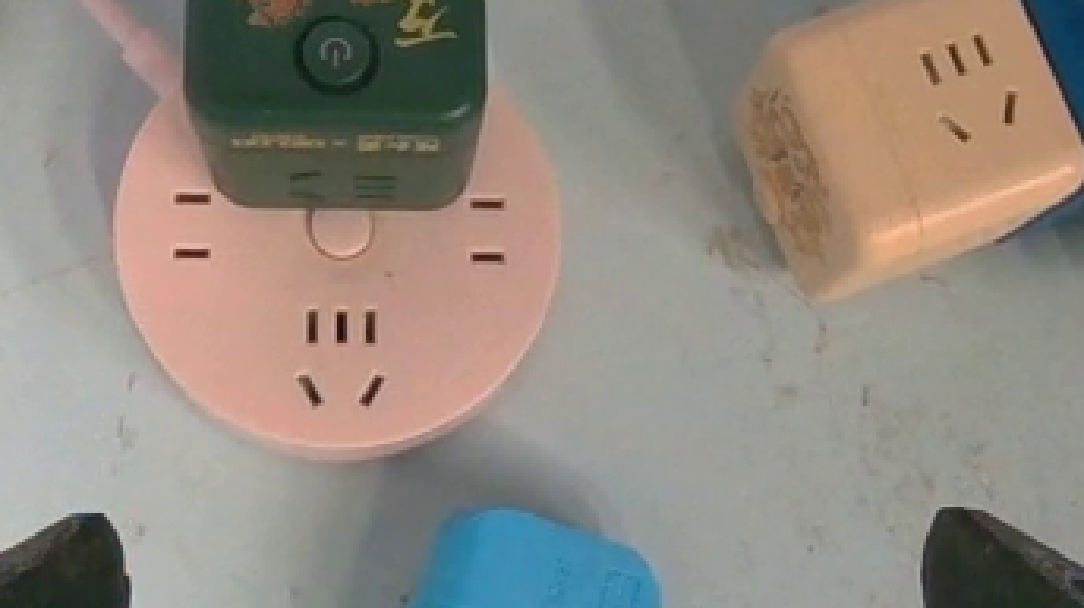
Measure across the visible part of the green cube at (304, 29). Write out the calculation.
Physical size: about 5.5 cm
Edge pixels: (187, 26), (484, 34)
Apparent size = sqrt((484 - 187)^2 + (34 - 26)^2) = 297 px
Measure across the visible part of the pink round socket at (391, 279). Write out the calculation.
Physical size: about 9.6 cm
Edge pixels: (125, 284), (557, 276)
Apparent size = sqrt((557 - 125)^2 + (284 - 276)^2) = 432 px
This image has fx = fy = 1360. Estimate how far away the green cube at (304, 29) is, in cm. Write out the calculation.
Depth = focal length * physical size / apparent size = 1360 * 5.5 / 297 = 25.2 cm
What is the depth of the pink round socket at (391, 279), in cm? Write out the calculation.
Depth = focal length * physical size / apparent size = 1360 * 9.6 / 432 = 30.2 cm
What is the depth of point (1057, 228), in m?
0.36
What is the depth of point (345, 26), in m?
0.25
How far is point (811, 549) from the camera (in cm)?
34.1
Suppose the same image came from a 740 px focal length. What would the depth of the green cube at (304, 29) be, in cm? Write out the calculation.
Depth = focal length * physical size / apparent size = 740 * 5.5 / 297 = 13.7 cm
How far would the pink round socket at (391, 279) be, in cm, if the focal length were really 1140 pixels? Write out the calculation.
Depth = focal length * physical size / apparent size = 1140 * 9.6 / 432 = 25.3 cm
